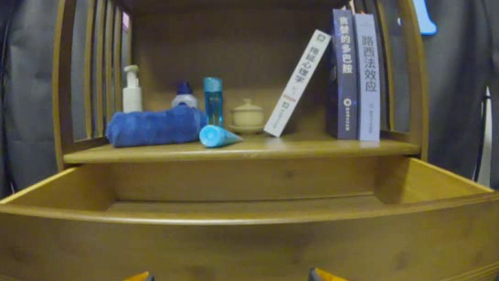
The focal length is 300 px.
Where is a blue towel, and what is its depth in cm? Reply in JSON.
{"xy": [140, 128], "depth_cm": 46.9}
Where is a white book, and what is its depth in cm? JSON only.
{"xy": [319, 41], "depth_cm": 51.8}
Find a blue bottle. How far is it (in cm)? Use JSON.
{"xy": [213, 87], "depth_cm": 63.3}
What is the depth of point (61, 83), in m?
0.375
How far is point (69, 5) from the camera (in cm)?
35.1
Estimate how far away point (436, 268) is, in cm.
18.7
